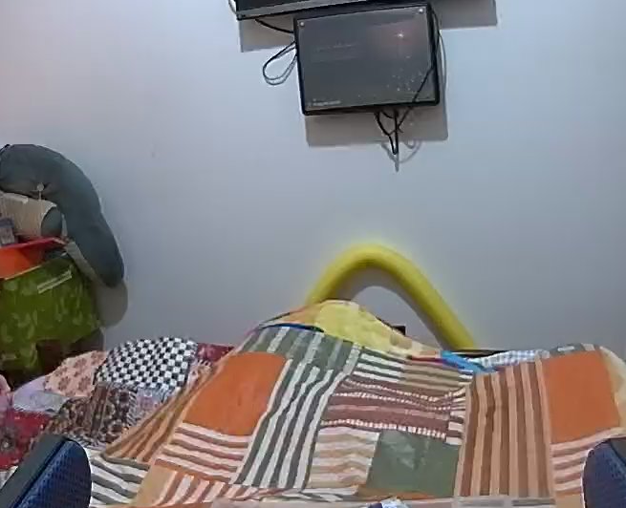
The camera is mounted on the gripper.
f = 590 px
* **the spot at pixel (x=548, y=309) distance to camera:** 66.3 in
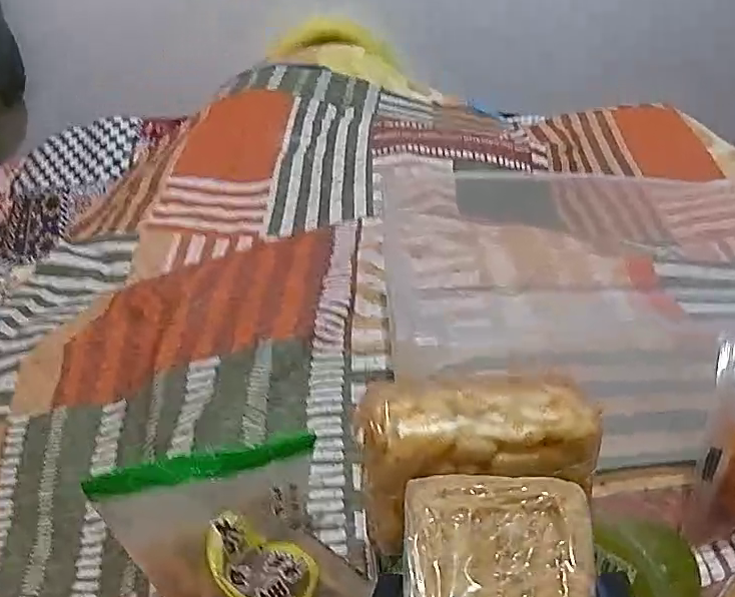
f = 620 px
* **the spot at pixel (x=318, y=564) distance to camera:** 6.4 in
